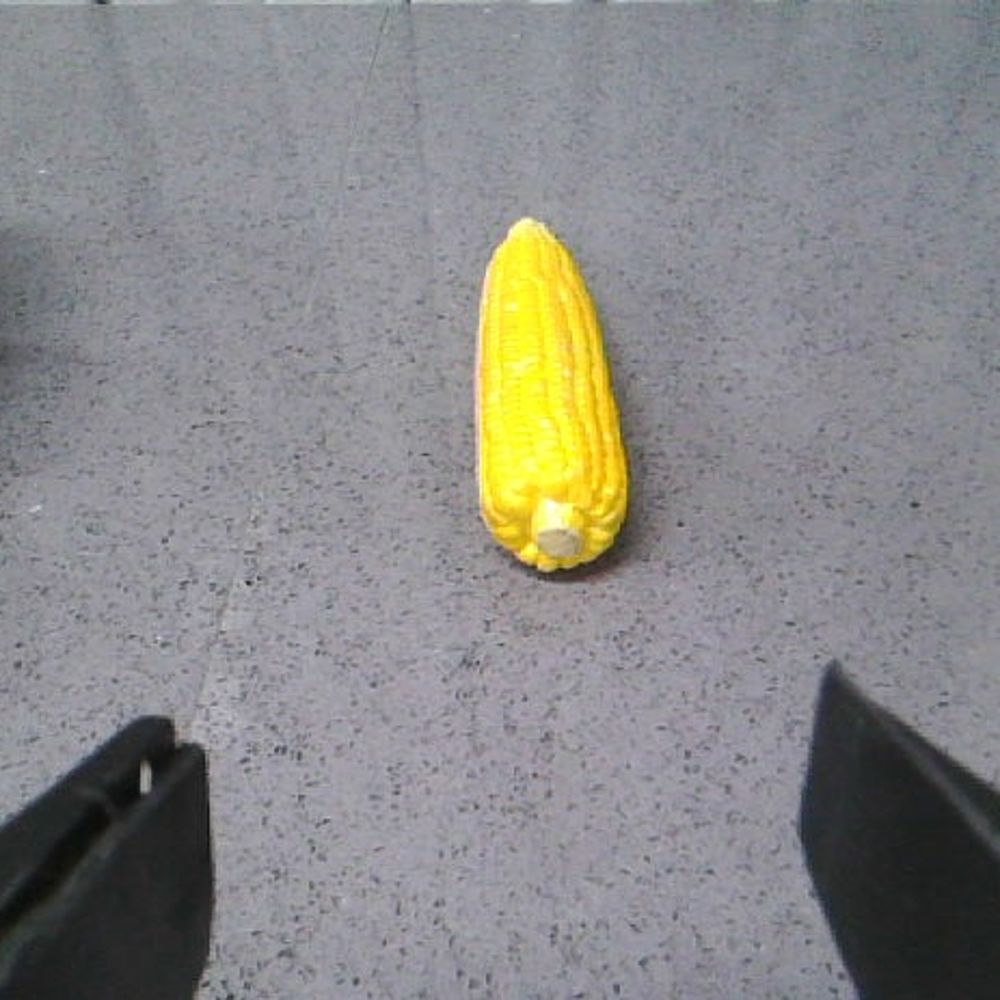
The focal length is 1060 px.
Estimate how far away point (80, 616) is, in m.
0.358
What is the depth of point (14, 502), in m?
0.395
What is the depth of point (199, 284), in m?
0.483
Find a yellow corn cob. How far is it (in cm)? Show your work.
Location: (551, 452)
Edges: (478, 394), (612, 394)
Apparent size = 612 - 478 = 134 px
Actual size ≈ 4.6 cm
Distance from the camera = focal length × actual size / apparent size = 1060 × 4.6 / 134 = 36.4 cm
